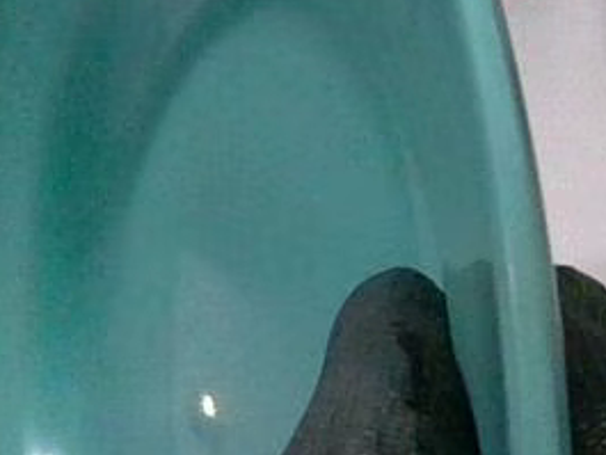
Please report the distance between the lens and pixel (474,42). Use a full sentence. Measured from the camera, pixel (474,42) is 6.3 centimetres away.
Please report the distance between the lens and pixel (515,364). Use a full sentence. Measured from the camera, pixel (515,364) is 6.1 centimetres away.
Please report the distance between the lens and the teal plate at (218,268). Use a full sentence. Measured from the camera, the teal plate at (218,268) is 15.9 centimetres away.
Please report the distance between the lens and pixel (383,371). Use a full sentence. Measured from the camera, pixel (383,371) is 7.1 centimetres away.
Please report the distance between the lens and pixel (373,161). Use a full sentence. Measured from the camera, pixel (373,161) is 11.2 centimetres away.
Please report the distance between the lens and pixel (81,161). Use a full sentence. Measured from the camera, pixel (81,161) is 19.7 centimetres away.
